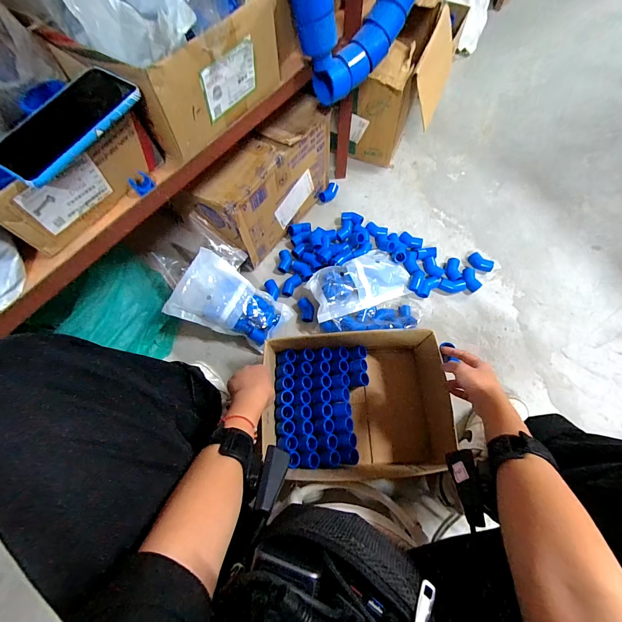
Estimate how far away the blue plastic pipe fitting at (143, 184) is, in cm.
42.8
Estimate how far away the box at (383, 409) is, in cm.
56.9
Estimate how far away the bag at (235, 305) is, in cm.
64.9
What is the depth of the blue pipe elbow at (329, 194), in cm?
80.7
